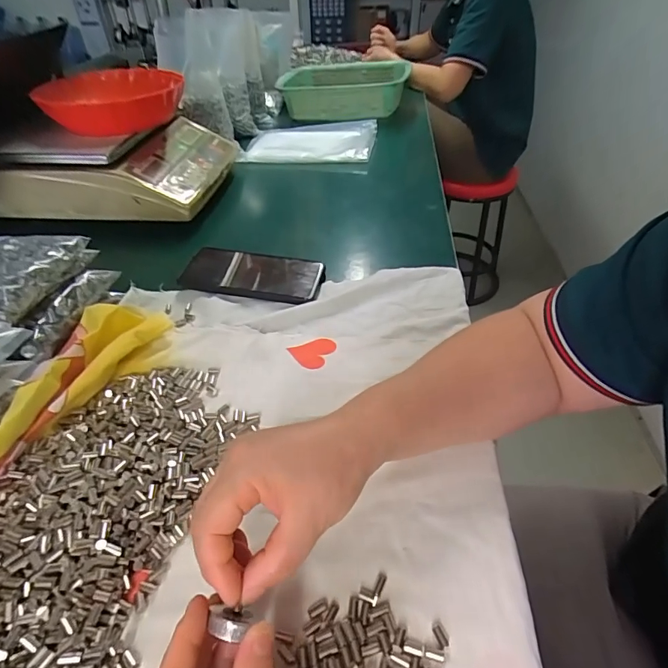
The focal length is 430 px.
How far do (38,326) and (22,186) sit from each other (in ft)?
1.07

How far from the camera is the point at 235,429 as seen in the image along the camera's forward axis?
0.35 m

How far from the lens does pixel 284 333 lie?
0.44 m

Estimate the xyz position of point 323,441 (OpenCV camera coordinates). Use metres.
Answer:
(-0.006, 0.059, 0.237)

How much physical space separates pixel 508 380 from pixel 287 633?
0.21 meters

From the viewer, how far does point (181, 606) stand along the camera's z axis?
0.26 m

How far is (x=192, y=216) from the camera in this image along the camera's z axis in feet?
1.99

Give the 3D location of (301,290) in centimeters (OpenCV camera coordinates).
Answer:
(-3.7, -5.0, 48.5)

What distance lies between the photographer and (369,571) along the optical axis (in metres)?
0.27

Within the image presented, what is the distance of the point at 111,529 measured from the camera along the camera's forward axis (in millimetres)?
284

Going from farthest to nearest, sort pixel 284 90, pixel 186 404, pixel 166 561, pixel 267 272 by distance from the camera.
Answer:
1. pixel 284 90
2. pixel 267 272
3. pixel 186 404
4. pixel 166 561

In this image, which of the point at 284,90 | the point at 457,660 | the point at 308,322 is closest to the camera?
the point at 457,660

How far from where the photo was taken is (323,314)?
462 millimetres

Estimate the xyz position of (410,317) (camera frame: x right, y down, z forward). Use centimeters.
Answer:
(8.1, -1.7, 45.2)

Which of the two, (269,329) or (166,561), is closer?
(166,561)

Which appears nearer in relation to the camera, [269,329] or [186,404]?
[186,404]

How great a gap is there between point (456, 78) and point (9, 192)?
3.174 ft

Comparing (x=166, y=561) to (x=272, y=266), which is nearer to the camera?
(x=166, y=561)

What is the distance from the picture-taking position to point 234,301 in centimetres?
48.7

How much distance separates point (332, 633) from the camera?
246 mm

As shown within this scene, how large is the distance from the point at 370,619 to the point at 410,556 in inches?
1.80

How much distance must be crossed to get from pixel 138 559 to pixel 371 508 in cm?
15.6

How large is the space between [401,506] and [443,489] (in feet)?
0.11
